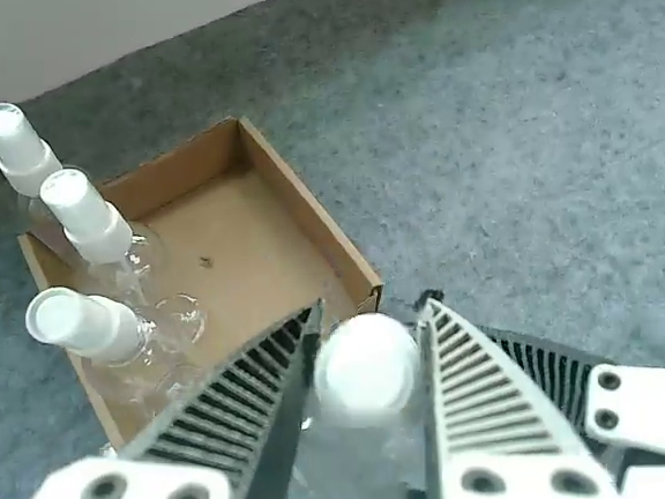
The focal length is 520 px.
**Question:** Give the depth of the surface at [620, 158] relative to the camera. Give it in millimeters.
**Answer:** 363

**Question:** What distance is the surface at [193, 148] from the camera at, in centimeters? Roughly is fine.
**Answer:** 34

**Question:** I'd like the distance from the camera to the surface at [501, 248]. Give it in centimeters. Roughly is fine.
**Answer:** 33

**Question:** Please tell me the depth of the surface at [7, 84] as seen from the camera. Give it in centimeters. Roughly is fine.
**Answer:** 40

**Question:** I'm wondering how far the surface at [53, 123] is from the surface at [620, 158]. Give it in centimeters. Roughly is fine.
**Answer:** 42

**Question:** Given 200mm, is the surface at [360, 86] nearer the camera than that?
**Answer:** no

